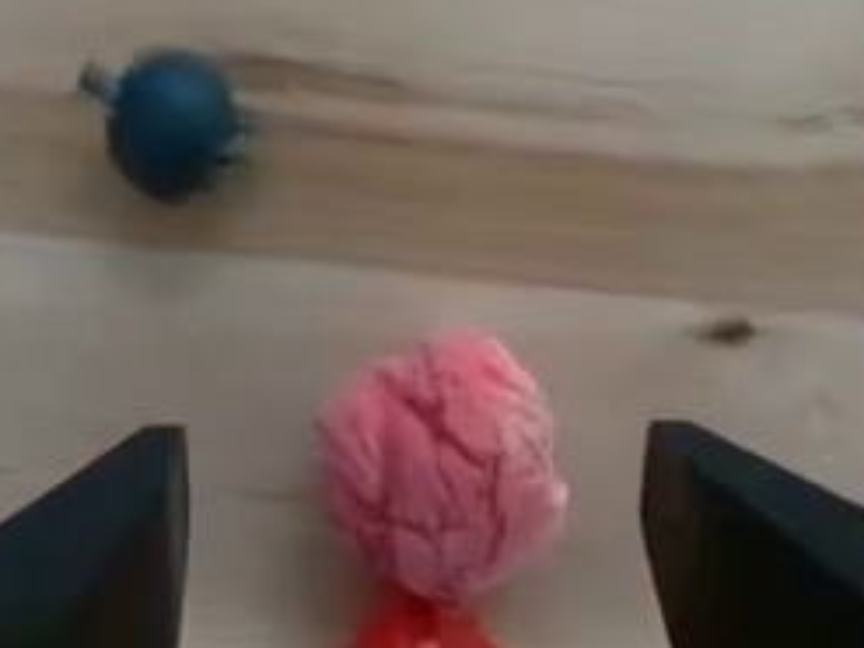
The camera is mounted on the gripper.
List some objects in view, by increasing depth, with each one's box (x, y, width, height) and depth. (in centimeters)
pink crumpled ball: [318, 333, 249, 269]; 11.4 cm
blueberry toy: [77, 49, 171, 154]; 12.0 cm

